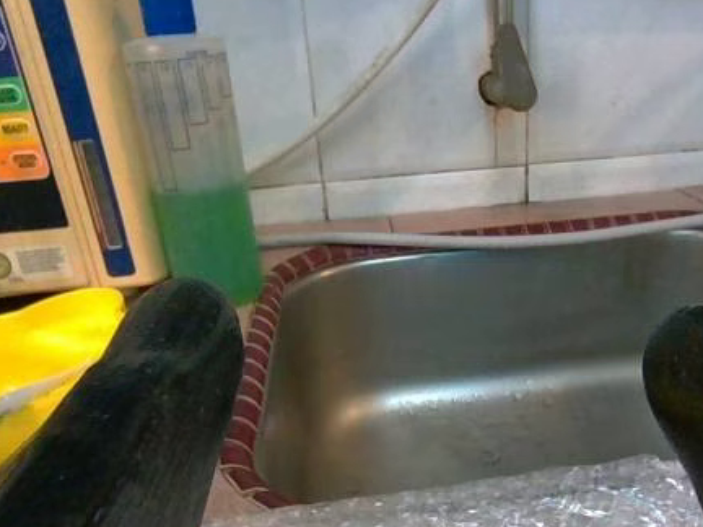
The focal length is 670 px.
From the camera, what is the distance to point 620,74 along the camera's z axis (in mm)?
575

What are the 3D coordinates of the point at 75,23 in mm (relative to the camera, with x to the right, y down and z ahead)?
(-153, -133, 382)

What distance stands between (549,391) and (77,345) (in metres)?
0.385

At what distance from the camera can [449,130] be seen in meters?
0.585

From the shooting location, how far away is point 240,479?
274 mm

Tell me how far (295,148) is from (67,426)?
52.6cm

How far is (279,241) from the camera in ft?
1.775

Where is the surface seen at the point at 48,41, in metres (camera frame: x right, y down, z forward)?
(-0.169, -0.124, 0.384)

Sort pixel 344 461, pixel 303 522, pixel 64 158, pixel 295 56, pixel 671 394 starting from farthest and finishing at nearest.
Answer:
pixel 295 56, pixel 344 461, pixel 64 158, pixel 303 522, pixel 671 394

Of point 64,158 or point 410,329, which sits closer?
point 64,158

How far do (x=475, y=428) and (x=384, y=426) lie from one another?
0.075 meters

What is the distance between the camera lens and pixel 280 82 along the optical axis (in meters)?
0.567

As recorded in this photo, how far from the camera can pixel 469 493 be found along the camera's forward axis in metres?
0.219

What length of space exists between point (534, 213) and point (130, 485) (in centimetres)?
54.3

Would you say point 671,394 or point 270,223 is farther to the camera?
point 270,223

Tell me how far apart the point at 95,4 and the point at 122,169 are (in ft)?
0.306

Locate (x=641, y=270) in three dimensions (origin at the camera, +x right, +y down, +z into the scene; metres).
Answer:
(0.246, 0.006, 0.535)

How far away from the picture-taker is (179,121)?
396 millimetres

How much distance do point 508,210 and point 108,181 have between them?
0.339 metres

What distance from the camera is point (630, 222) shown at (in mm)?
537

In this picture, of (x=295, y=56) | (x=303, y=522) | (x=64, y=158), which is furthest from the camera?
(x=295, y=56)

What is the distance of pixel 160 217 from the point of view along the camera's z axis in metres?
0.423

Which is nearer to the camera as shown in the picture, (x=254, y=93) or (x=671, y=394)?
(x=671, y=394)
